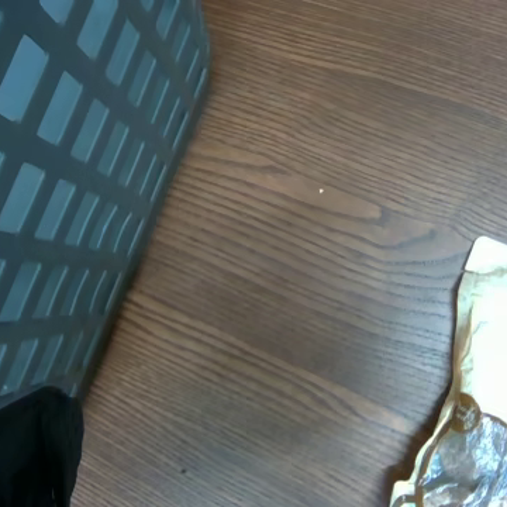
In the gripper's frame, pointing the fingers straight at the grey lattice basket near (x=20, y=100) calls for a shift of 9.1cm to the left and 5.1cm up.
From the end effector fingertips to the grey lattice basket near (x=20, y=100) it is 13.7cm.
